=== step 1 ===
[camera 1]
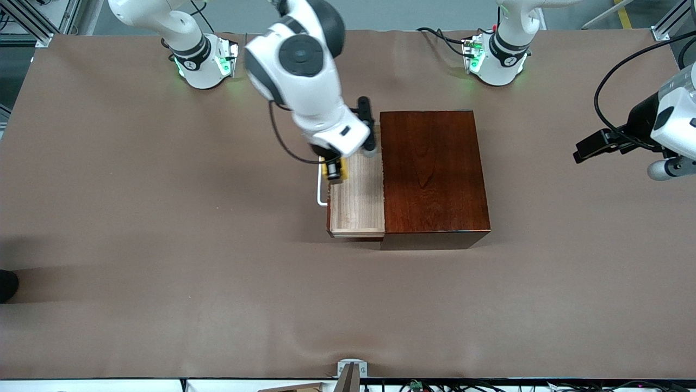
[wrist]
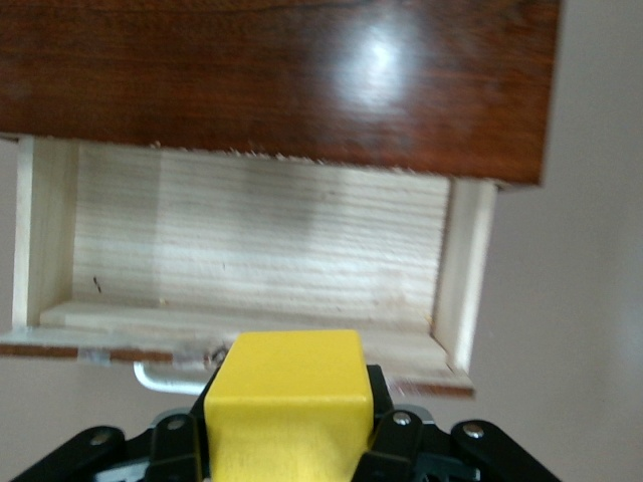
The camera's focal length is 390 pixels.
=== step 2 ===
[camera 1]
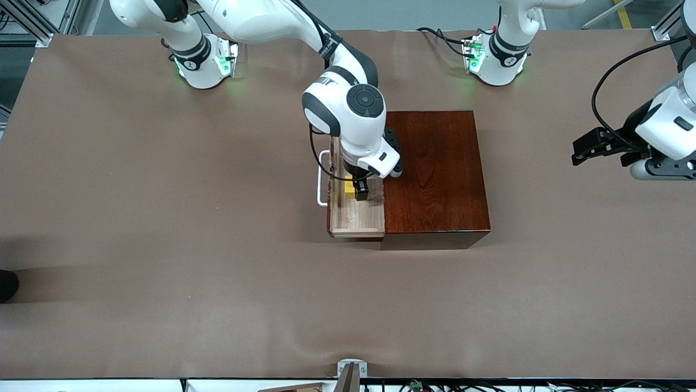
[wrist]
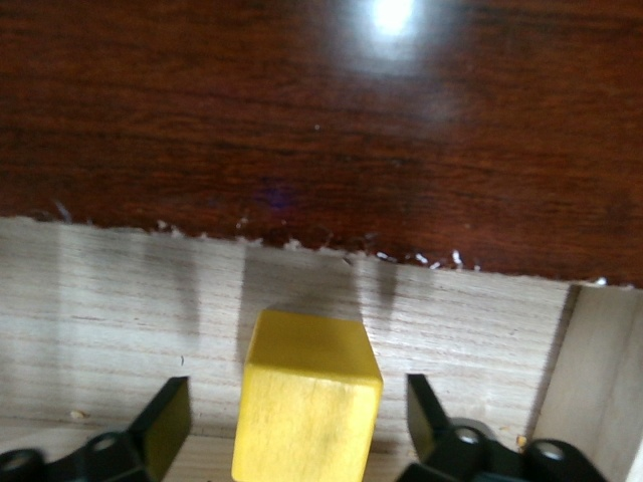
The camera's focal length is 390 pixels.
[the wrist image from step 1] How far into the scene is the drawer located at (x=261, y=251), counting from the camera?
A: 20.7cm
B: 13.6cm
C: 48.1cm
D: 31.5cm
D

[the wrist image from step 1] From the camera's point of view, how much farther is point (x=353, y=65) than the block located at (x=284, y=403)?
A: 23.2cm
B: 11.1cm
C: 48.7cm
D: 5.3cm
B

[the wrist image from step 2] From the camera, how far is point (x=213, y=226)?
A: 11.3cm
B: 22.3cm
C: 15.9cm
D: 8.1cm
D

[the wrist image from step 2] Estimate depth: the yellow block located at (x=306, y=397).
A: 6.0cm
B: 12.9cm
B

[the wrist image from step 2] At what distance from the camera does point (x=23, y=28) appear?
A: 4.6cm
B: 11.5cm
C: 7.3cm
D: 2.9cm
C

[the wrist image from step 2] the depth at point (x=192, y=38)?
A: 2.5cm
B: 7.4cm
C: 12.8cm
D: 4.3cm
B

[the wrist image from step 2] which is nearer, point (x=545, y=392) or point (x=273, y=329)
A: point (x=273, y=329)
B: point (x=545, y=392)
A

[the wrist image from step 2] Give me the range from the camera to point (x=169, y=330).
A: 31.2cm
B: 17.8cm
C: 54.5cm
B

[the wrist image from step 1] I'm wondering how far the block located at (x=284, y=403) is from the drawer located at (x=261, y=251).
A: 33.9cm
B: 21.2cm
B

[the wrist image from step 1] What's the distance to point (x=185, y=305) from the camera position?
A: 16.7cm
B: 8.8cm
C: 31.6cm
C

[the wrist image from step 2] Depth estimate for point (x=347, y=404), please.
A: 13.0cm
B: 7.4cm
A

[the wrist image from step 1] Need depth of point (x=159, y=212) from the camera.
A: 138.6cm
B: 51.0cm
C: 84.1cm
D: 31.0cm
D

